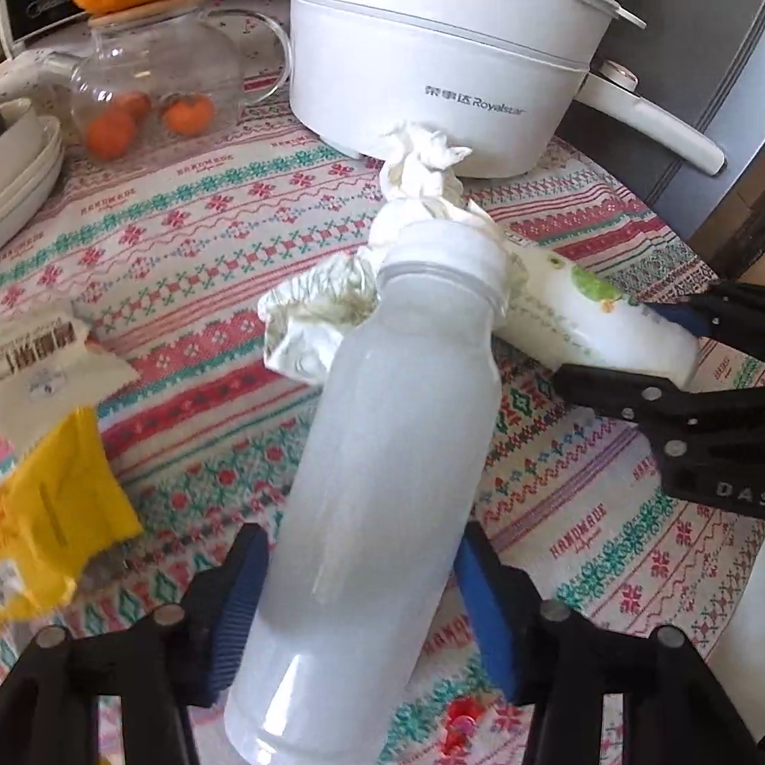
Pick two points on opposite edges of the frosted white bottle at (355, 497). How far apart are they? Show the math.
Physical size ~ 4.3 cm
Edges: (296, 478), (462, 531)
Apparent size = sqrt((462 - 296)**2 + (531 - 478)**2) = 174 px
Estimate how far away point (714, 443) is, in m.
0.09
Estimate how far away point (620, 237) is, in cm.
26.6
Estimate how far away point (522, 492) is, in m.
0.17
